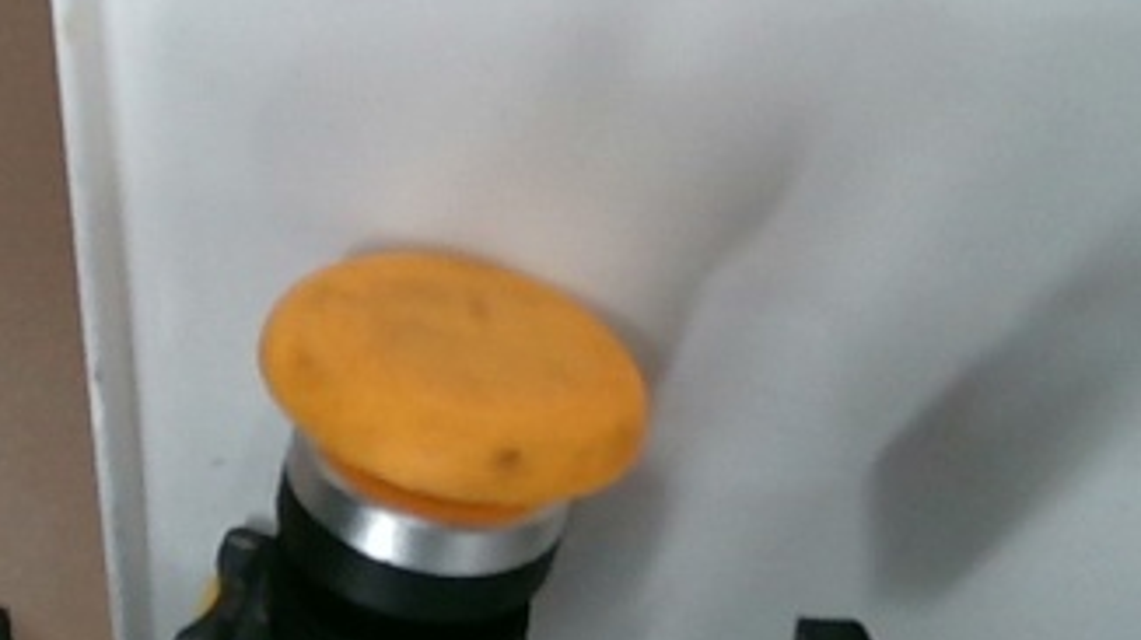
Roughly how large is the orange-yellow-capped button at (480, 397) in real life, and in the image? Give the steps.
Real size: about 4.7 cm
Edge pixels: (271, 314), (631, 458)
Size in pixels = sqrt((631 - 271)^2 + (458 - 314)^2) = 388 px
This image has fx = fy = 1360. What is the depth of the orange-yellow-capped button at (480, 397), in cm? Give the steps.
Distance = focal length * real size / size in pixels = 1360 * 4.7 / 388 = 16.5 cm
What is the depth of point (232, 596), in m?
0.178
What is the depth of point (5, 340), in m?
0.395
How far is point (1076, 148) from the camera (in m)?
0.157
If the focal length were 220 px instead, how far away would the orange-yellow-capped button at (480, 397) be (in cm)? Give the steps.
Distance = focal length * real size / size in pixels = 220 * 4.7 / 388 = 2.7 cm
